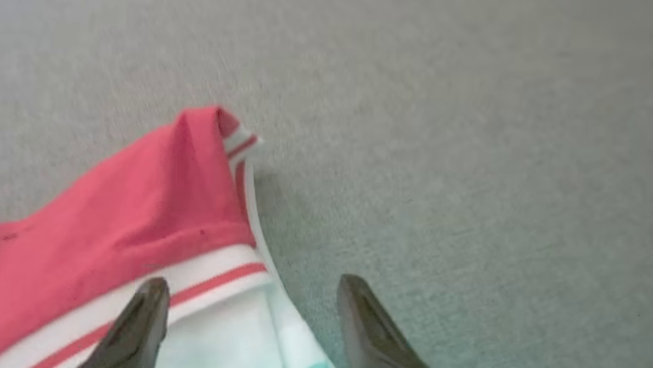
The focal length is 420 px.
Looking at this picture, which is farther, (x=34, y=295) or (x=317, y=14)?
(x=317, y=14)

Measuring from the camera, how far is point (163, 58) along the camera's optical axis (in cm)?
23.2

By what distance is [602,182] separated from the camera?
0.617 feet

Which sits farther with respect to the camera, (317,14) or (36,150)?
(317,14)

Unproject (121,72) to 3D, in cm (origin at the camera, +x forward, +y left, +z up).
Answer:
(22.4, 11.0, 6.1)

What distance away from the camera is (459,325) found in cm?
14.8

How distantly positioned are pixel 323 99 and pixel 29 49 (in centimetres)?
18.8

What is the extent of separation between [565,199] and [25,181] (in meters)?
0.23

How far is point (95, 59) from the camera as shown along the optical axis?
233mm

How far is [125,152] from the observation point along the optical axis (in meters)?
0.14

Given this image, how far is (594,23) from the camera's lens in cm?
25.6

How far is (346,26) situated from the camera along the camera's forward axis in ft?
0.82

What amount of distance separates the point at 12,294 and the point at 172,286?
0.165ft

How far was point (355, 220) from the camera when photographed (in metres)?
0.17

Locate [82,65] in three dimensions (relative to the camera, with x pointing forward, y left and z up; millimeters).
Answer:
(230, 137, 69)

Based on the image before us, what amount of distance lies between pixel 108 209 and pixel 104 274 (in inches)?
0.92

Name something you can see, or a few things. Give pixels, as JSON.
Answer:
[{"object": "striped band", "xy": [211, 277]}]

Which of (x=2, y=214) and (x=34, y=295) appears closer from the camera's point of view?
(x=34, y=295)
